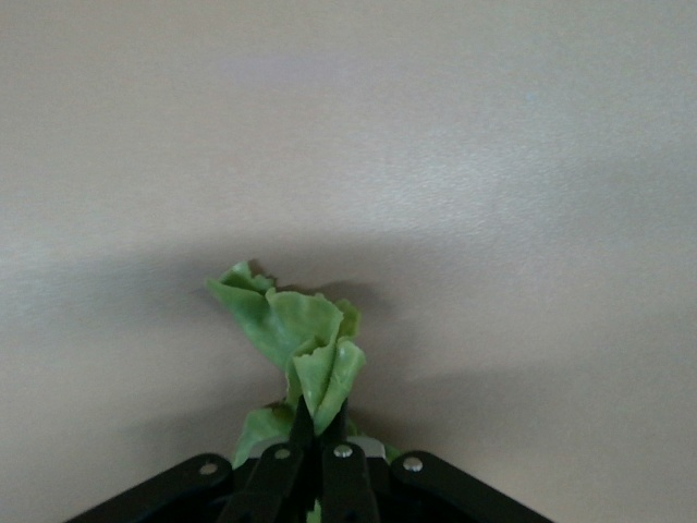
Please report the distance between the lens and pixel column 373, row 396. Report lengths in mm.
About 158 millimetres
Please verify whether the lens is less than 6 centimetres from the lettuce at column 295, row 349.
No
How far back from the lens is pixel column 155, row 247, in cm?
About 15.6 centimetres
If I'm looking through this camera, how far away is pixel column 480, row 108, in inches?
About 6.0 inches
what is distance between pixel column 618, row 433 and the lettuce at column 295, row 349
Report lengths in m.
About 0.125 metres
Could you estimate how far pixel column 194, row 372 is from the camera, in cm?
About 15.9 centimetres
